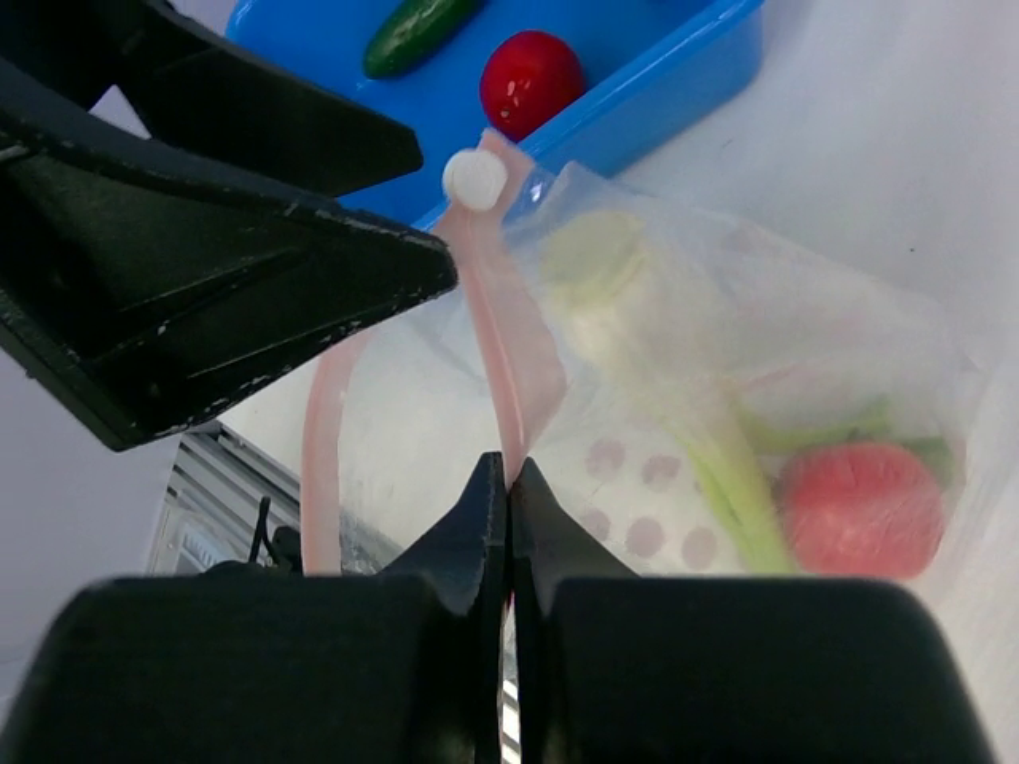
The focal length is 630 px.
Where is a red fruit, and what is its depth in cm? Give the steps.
Location: (532, 78)
Opposite edges: (486, 110), (569, 49)
Size in pixels = sqrt((569 - 486)**2 + (110 - 49)**2) = 103 px
Real size ~ 7.2 cm
Depth = focal length * real size / size in pixels = 630 * 7.2 / 103 = 44.0 cm
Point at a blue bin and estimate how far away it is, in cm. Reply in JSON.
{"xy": [656, 83], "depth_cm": 35.5}
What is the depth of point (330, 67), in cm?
59.1
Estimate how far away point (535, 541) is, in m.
0.092
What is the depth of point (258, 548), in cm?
64.7
